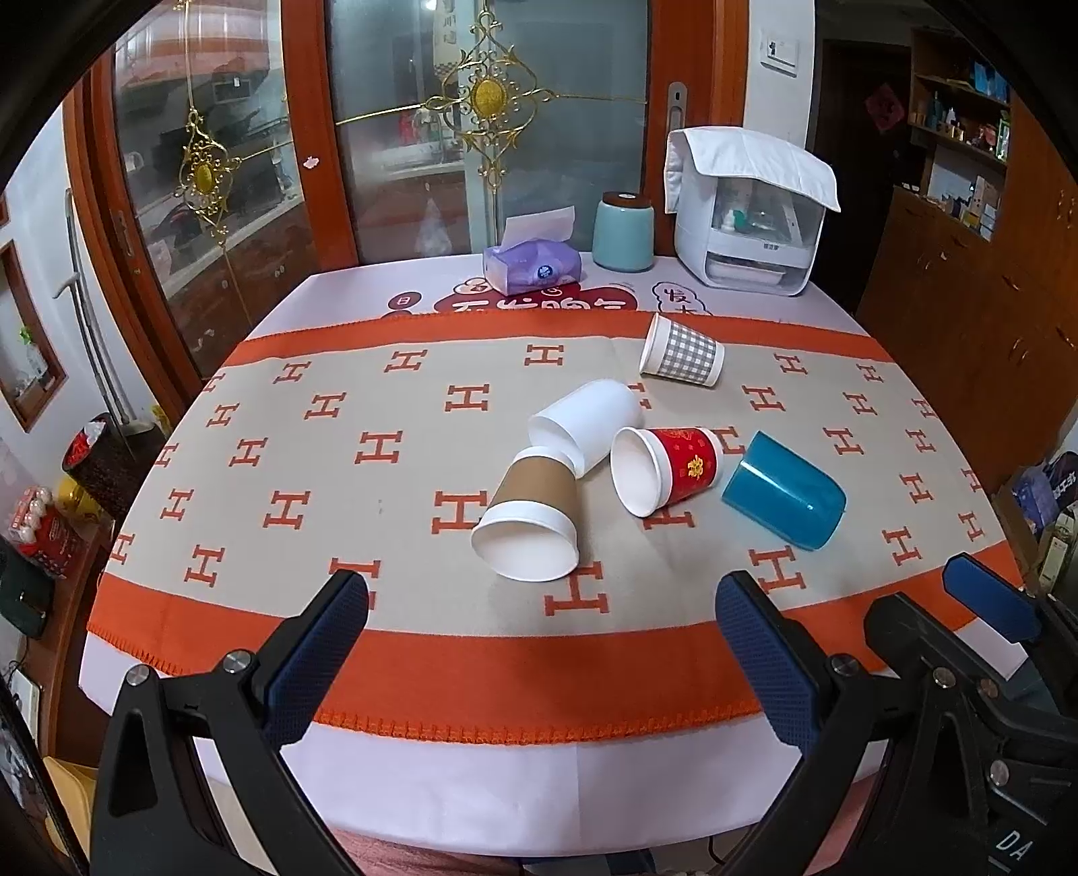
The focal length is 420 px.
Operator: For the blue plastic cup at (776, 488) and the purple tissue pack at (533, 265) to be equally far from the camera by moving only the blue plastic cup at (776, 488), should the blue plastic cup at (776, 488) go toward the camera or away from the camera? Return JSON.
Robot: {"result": "away from the camera"}
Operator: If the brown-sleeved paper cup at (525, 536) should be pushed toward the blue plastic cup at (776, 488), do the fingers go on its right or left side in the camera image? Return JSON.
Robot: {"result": "left"}
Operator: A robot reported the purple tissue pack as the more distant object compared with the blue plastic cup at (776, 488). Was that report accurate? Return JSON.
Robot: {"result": "yes"}
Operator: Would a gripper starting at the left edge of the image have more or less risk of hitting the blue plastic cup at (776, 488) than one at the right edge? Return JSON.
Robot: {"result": "less"}
